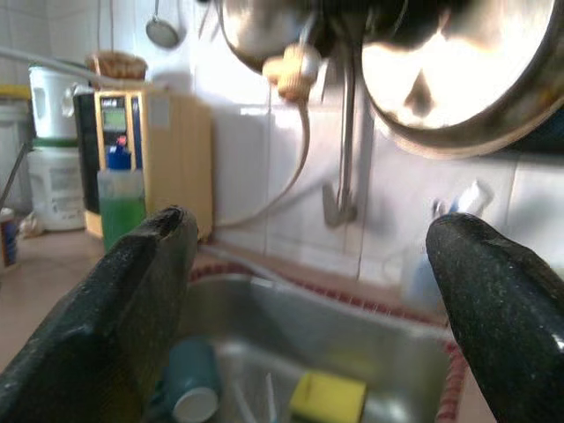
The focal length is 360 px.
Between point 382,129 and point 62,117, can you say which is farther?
point 62,117

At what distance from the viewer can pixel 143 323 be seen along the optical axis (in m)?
0.07

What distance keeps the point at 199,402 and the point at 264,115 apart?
0.47 meters

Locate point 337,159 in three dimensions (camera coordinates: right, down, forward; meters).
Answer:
(0.092, -0.074, 0.576)

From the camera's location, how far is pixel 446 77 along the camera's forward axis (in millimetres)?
407

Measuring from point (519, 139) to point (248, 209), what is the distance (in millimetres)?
451

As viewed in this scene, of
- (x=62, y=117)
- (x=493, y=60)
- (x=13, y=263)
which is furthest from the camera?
(x=62, y=117)

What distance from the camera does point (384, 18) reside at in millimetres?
434

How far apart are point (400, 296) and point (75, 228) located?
0.68m

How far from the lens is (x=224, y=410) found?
51.0 cm

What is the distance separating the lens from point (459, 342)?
82mm

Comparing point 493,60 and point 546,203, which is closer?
point 493,60

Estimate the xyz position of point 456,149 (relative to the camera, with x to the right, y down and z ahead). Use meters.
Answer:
(0.219, -0.070, 0.442)

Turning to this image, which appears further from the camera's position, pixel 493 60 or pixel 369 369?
pixel 369 369

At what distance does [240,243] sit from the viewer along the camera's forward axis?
28.17 inches

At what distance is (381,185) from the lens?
54.7 centimetres

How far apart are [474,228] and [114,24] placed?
0.95m

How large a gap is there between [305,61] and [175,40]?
0.47m

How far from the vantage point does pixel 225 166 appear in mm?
707

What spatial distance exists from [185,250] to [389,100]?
0.44 meters

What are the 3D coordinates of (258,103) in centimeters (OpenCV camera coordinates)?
(-4.2, -18.6, 64.6)

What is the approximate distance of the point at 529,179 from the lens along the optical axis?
1.457ft

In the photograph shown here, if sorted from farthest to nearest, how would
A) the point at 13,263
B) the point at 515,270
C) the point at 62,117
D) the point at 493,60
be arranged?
1. the point at 62,117
2. the point at 13,263
3. the point at 493,60
4. the point at 515,270
